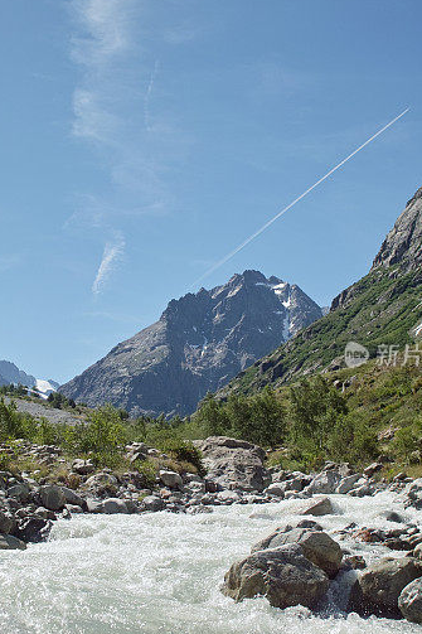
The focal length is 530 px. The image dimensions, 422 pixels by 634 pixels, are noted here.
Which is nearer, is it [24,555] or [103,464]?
[24,555]

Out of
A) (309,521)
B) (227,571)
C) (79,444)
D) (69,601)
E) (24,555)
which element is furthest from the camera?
(79,444)

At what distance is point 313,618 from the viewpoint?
1055 cm

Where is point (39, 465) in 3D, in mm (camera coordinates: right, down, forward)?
(-11186, 9850, 33677)

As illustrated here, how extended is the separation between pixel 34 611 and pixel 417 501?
63.1 feet

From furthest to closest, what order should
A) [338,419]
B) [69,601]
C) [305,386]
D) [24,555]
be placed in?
[305,386], [338,419], [24,555], [69,601]

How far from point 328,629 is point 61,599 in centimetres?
557

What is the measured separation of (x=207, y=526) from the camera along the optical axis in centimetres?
2123

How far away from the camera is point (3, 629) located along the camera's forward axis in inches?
342

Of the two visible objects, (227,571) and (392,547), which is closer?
(227,571)

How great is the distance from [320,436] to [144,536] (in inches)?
1555

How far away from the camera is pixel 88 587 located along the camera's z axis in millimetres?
12070

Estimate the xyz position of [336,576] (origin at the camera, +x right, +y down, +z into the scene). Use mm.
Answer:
(3074, 6384, 12444)

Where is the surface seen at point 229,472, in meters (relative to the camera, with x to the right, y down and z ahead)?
(1.46, 12.20, 40.11)

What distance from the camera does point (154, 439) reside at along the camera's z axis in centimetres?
5631

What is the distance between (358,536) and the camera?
56.1 feet

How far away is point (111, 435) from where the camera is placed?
38.9 m

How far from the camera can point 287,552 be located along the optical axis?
40.5 ft

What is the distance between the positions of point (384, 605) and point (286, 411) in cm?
6734

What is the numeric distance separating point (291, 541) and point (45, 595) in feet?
20.1

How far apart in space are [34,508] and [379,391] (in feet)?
188

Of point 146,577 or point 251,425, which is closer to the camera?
point 146,577

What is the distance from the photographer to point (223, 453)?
4492 cm
